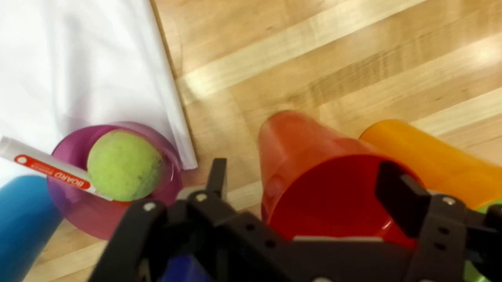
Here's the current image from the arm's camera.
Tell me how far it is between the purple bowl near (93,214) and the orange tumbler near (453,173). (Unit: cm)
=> Around 30.2 centimetres.
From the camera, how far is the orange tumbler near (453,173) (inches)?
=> Somewhere near 7.0 inches.
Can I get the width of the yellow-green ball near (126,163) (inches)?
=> About 2.4 inches.
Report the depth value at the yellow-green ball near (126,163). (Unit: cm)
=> Maybe 22.7 centimetres.
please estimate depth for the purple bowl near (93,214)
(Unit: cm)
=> It's 28.0 centimetres away.
